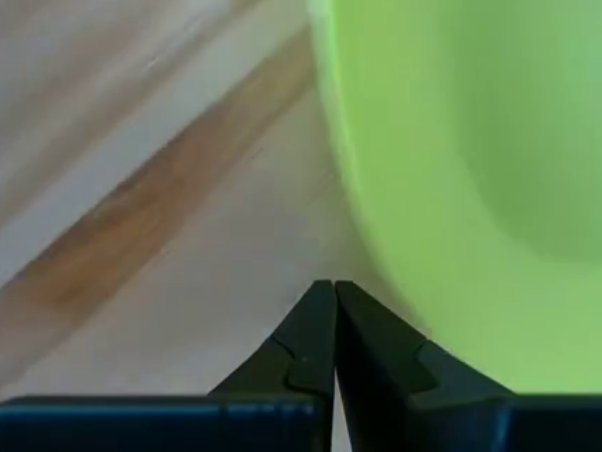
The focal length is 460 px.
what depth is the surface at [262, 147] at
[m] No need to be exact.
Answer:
0.10
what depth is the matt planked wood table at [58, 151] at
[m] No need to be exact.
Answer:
0.08
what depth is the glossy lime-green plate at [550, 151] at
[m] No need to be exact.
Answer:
0.13
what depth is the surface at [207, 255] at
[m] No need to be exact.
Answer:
0.10
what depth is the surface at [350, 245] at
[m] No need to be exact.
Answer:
0.12
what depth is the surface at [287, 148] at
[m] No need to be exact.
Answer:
0.10
